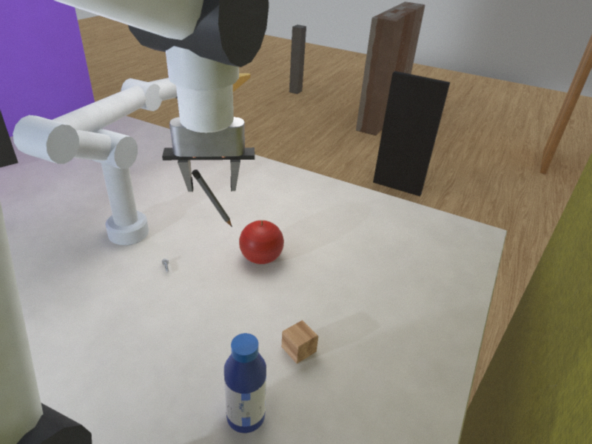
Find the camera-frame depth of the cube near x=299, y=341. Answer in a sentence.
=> The cube near x=299, y=341 sits about 24.5 in away.
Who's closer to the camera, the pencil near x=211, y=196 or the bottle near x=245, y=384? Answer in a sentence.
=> It's the bottle.
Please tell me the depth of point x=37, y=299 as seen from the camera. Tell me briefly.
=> Around 27.9 in.
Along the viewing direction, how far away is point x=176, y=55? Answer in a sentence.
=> The camera is 17.4 in from point x=176, y=55.
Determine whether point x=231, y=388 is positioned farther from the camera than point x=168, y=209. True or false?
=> False.
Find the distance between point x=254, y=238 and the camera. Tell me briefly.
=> Estimated at 30.0 in.
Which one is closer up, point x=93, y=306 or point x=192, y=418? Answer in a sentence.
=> Point x=192, y=418 is nearer the lens.
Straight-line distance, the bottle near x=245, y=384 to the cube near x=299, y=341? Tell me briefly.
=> Roughly 5.6 in in a straight line.
